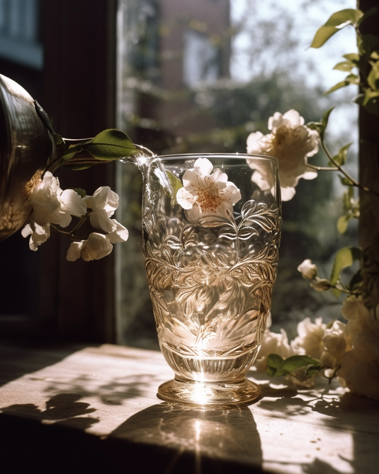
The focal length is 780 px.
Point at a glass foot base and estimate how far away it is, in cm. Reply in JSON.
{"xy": [209, 392], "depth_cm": 44.3}
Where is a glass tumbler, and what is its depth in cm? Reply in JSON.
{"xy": [210, 269], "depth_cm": 43.1}
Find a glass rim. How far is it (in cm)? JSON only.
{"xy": [220, 155], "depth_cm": 43.4}
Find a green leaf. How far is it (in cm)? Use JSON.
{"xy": [102, 147], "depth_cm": 43.6}
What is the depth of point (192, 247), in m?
0.433
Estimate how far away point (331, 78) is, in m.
0.571
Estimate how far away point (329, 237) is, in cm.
57.6
